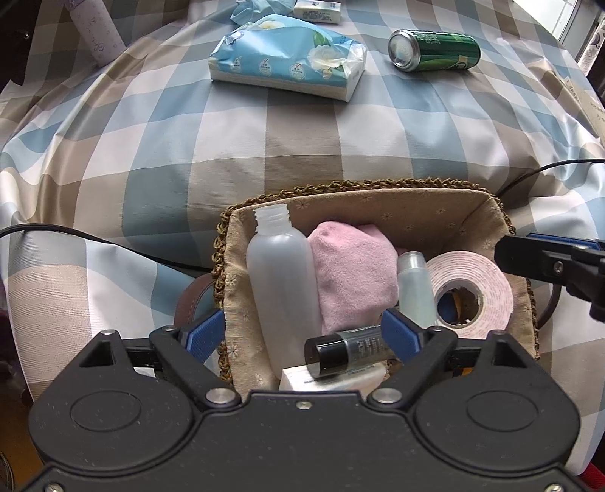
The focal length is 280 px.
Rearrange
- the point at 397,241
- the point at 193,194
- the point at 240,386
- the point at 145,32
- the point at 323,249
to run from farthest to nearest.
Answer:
the point at 145,32 → the point at 397,241 → the point at 193,194 → the point at 323,249 → the point at 240,386

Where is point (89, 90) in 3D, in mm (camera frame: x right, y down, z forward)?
(-286, -208, 250)

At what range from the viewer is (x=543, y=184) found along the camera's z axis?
0.24 metres

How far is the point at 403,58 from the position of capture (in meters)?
0.26

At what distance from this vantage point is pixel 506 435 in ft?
0.12

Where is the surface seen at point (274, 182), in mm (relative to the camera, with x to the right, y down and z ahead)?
(-23, -49, 214)

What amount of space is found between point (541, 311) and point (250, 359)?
0.23 metres

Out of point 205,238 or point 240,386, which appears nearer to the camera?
point 240,386

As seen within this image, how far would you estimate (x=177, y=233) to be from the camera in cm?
21.1

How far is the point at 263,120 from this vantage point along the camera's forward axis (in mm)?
231

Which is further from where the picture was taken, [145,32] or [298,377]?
[145,32]

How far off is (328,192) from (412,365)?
0.481 ft

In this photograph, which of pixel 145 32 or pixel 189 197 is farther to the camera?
pixel 145 32

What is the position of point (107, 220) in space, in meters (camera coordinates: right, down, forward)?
(-0.169, -0.023, 0.200)

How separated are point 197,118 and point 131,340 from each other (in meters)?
0.22

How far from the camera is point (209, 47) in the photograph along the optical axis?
0.30 metres

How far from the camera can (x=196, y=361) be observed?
0.07m

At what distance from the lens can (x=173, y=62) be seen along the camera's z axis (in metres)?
0.29

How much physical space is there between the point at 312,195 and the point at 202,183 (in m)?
0.09

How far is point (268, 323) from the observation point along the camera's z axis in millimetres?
182

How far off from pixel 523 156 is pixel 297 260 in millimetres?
277

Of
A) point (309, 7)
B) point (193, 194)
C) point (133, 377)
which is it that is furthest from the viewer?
point (309, 7)

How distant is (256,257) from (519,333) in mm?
217
